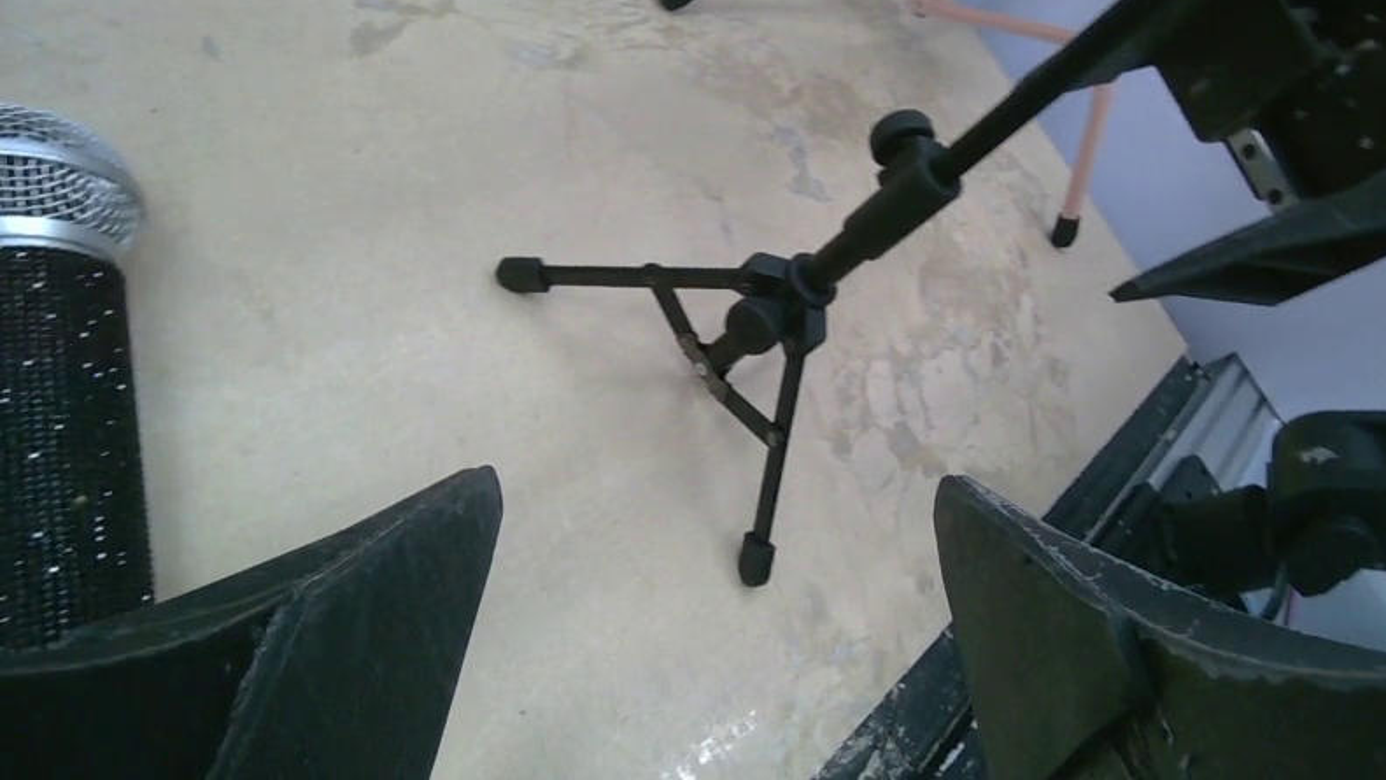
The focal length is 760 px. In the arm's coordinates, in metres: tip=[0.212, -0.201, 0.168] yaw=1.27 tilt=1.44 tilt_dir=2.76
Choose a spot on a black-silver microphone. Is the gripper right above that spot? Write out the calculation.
Black-silver microphone: pixel (74, 524)
Going straight down, the gripper lands at: (491, 644)
Gap right in the image ≈ -0.115 m
Gap up in the image ≈ 0.007 m
Image right, in the arm's axes = (cos(yaw), sin(yaw)) = (cos(1.27), sin(1.27)) = (0.296, 0.955)
Image up, in the arm's axes = (-sin(yaw), cos(yaw)) = (-0.955, 0.296)
Move = gap right · image right + gap up · image up = -0.115 · (0.296, 0.955) + 0.007 · (-0.955, 0.296) = (-0.041, -0.108) m
Target = tip + move = (0.212, -0.201) + (-0.041, -0.108) = (0.171, -0.309) m
Distance to move = √((-0.041)² + (-0.108)²) = 0.116 m
Lined up (within 0.02 m)? 0.116 ≥ 0.02, so no
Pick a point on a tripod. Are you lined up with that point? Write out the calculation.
Tripod: pixel (787, 288)
Going straight down, the gripper lands at: (491, 644)
Gap right in the image ≈ 0.060 m
Gap up in the image ≈ 0.116 m
Image right, in the arm's axes = (cos(yaw), sin(yaw)) = (cos(1.27), sin(1.27)) = (0.296, 0.955)
Image up, in the arm's axes = (-sin(yaw), cos(yaw)) = (-0.955, 0.296)
Move = gap right · image right + gap up · image up = 0.060 · (0.296, 0.955) + 0.116 · (-0.955, 0.296) = (-0.093, 0.092) m
Target = tip + move = (0.212, -0.201) + (-0.093, 0.092) = (0.119, -0.109) m
Distance to move = √((-0.093)² + 0.092²) = 0.131 m
Lined up (within 0.02 m)? 0.131 ≥ 0.02, so no
